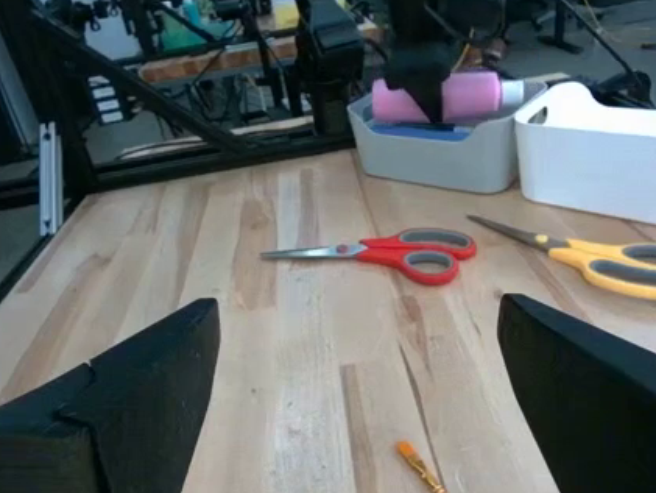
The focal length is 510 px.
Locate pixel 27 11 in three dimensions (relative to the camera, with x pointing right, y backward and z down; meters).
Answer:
(-0.359, -0.590, -0.280)

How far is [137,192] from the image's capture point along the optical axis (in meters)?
0.691

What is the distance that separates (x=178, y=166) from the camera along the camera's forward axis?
70.1 centimetres

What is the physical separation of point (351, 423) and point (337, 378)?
0.129ft

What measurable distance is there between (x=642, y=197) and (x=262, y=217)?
1.193ft

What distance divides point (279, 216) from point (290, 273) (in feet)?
0.392

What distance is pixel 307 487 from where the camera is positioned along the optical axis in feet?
0.903

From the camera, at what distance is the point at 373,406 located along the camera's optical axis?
1.033 feet

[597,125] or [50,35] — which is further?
[50,35]

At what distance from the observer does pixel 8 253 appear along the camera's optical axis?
265.5cm

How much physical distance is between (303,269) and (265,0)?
1663 mm

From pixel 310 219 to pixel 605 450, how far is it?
1.541ft

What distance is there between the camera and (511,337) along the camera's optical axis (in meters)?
0.104

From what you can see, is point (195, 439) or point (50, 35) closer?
point (195, 439)

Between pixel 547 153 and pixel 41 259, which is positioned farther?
pixel 41 259

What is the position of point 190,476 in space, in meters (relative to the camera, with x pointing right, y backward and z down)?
(-0.079, -0.290, 0.132)

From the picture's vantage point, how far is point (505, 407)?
0.982 ft

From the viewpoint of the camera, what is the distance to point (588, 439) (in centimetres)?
7.9

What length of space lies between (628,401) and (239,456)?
0.873 ft

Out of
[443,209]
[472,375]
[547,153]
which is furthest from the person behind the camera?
[443,209]

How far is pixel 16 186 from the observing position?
747mm

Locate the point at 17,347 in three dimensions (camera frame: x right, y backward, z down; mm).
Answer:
(-262, -421, 85)

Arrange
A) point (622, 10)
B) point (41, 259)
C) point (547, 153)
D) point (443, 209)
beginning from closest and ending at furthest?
1. point (547, 153)
2. point (443, 209)
3. point (41, 259)
4. point (622, 10)
